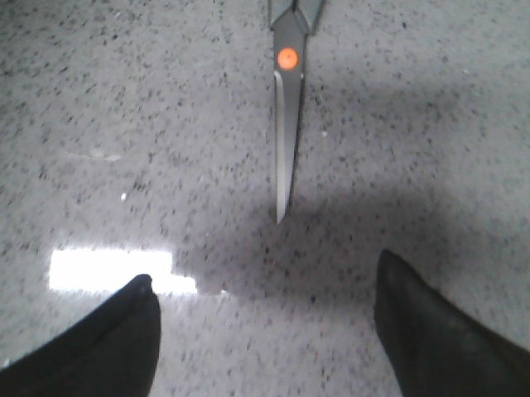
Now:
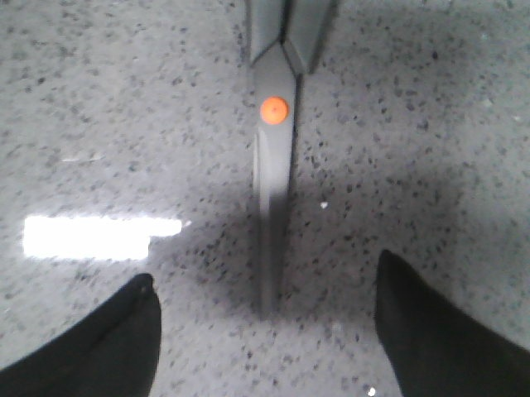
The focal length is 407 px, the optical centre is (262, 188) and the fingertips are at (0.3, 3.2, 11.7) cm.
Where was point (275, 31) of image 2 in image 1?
[289, 2]
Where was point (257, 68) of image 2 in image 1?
[276, 28]
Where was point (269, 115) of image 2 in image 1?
[284, 61]
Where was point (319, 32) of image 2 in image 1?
[320, 4]
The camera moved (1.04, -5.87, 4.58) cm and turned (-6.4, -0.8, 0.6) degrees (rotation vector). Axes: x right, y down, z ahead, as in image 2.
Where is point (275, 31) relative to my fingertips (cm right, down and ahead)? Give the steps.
Same point in image 1: (289, 2)
Lens distortion: small
Corrected for the turn = (289, 2) rotated by (6.4, 0.8, -0.6) degrees = (294, -57)
Shift in y = -57 − 31 = -88 px
Pixels from centre = -57 − 188 = -245 px
Depth = (focal length × move down − pixels from centre × move ahead) ÷ shift = (407 × (-5.87) − (-245) × 4.58) ÷ (-88) = (-2389.09 − (-1122.1)) ÷ (-88) = -1266.99 ÷ (-88) = 14.4 cm
Right of the camera = (x − centre x) × depth ÷ focal length = (275 − 262) × 14.4 ÷ 407 = 0.5 cm
Down from the camera = (y − centre y) × depth ÷ focal length = (31 − 188) × 14.4 ÷ 407 = -5.6 cm
From the fingertips = (right, down, depth) − fingertips = (0.5, -5.6, 14.4) − (0.3, 3.2, 11.7) = (0.2, -8.8, 2.7) cm
Between the fingers? no
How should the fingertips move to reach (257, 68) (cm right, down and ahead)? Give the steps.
Same point in image 1: (276, 28)
Lens distortion: small
Corrected for the turn = (276, 28) rotated by (6.4, 0.8, -0.6) degrees = (281, -27)
Shift in y = -27 − 68 = -95 px
Pixels from centre = -27 − 188 = -215 px
Depth = (focal length × move down − pixels from centre × move ahead) ÷ shift = (407 × (-5.87) − (-215) × 4.58) ÷ (-95) = (-2389.09 − (-984.7)) ÷ (-95) = -1404.39 ÷ (-95) = 14.8 cm
Right of the camera = (x − centre x) × depth ÷ focal length = (257 − 262) × 14.8 ÷ 407 = -0.2 cm
Down from the camera = (y − centre y) × depth ÷ focal length = (68 − 188) × 14.8 ÷ 407 = -4.4 cm
From the fingertips = (right, down, depth) − fingertips = (-0.2, -4.4, 14.8) − (0.3, 3.2, 11.7) = (-0.5, -7.6, 3.1) cm
Between the fingers? no
